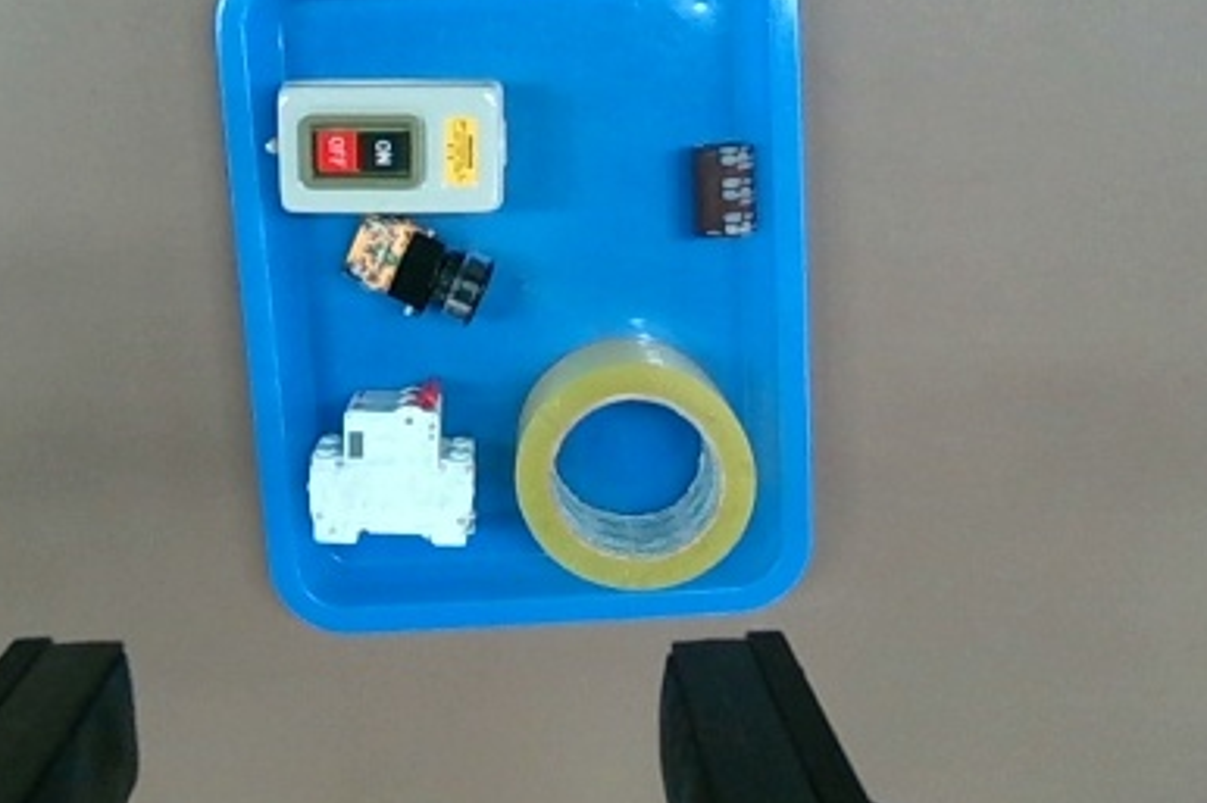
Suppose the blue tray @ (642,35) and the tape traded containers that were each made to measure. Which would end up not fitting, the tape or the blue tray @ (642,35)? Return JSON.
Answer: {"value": "the blue tray"}
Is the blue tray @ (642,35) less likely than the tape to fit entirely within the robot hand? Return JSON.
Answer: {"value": "yes"}
